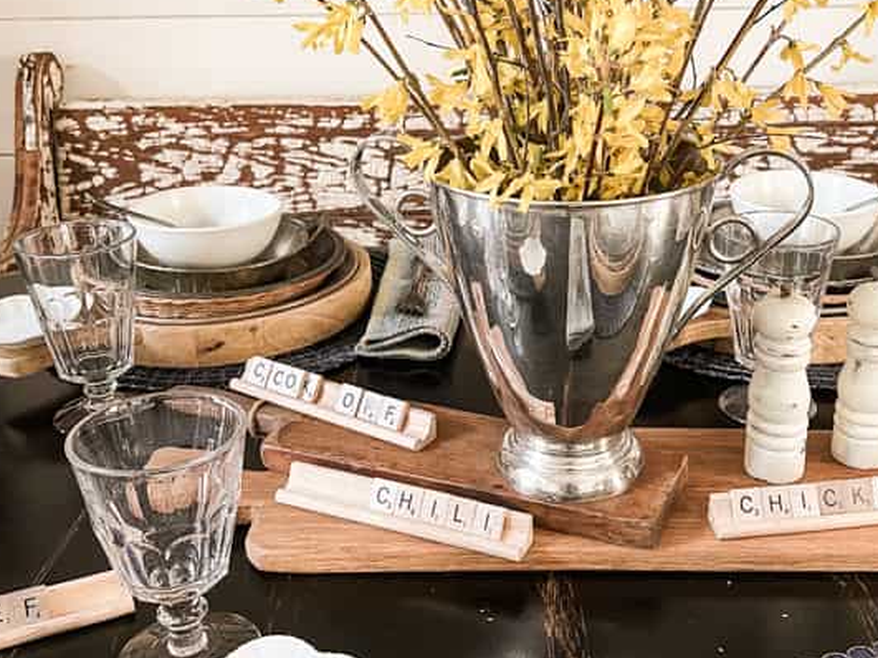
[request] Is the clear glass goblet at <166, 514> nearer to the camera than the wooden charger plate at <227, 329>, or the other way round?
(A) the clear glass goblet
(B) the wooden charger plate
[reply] A
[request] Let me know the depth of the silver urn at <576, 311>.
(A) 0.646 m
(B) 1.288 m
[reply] B
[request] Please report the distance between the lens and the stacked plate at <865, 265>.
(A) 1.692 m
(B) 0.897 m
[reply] A
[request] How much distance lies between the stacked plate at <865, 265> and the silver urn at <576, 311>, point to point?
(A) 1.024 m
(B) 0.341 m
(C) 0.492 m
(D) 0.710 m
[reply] C
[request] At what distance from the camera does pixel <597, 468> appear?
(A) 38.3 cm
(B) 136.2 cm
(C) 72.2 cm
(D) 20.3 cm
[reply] B
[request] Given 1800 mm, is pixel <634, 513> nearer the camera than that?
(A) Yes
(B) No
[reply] A
